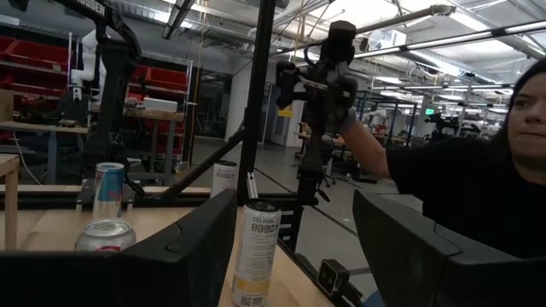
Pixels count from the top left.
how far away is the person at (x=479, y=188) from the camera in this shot 59.3 cm.
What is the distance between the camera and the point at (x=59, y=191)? 70.4 cm.
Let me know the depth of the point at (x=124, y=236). 33.2 cm.
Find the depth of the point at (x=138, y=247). 6.0 cm.
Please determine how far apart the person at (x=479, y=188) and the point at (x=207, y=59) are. 516.6 cm.
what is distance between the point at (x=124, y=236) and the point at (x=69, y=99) 289.7 cm.
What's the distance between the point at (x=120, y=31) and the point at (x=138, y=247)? 72.1 cm.
